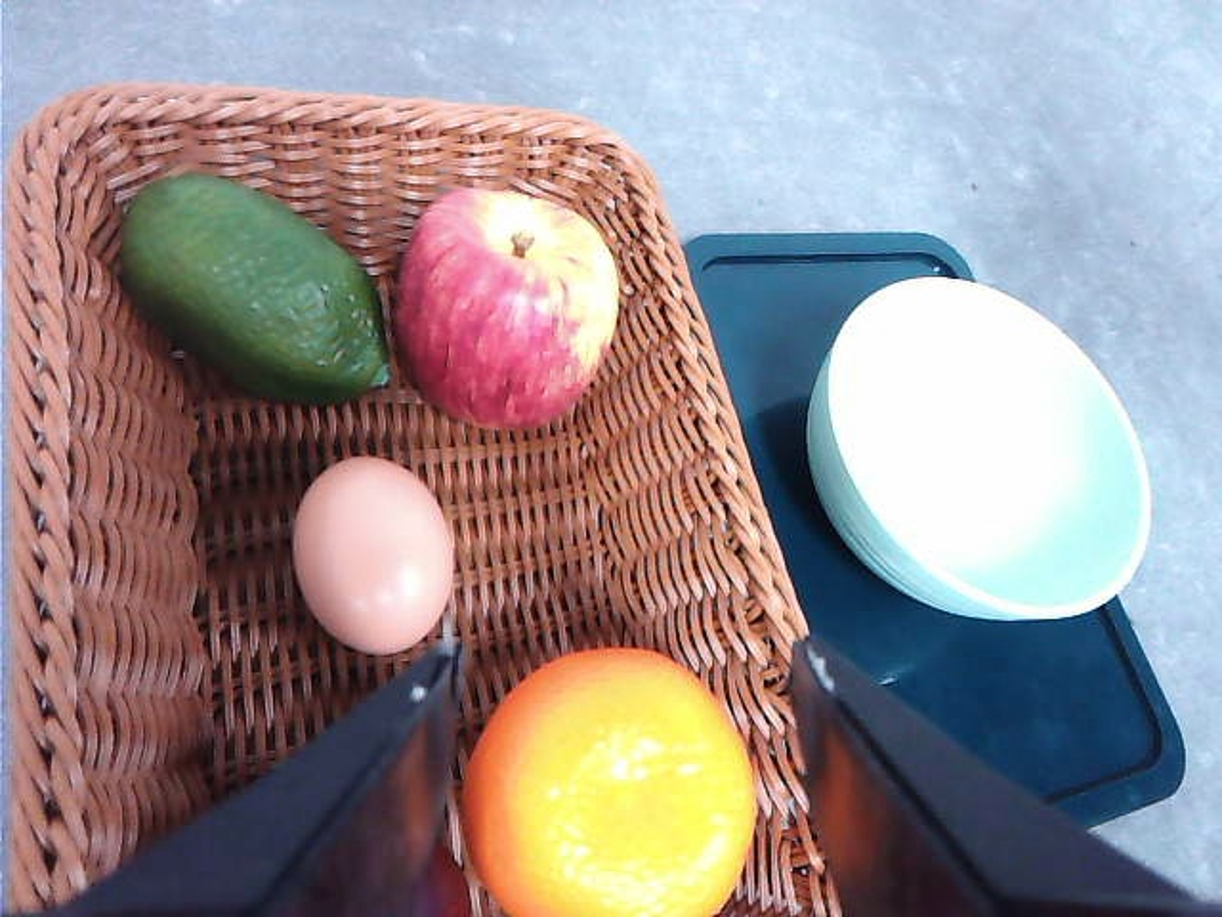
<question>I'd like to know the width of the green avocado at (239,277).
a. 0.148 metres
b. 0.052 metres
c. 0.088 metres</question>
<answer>b</answer>
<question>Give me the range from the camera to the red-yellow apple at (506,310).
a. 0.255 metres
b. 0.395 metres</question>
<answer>a</answer>
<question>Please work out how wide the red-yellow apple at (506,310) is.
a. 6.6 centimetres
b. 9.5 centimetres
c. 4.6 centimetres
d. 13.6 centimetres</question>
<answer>a</answer>
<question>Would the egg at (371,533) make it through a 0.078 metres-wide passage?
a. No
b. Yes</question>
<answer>b</answer>
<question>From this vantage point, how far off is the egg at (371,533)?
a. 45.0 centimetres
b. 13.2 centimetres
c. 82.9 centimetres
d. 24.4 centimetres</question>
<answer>d</answer>
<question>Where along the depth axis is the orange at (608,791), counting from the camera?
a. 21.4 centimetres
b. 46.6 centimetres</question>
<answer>a</answer>
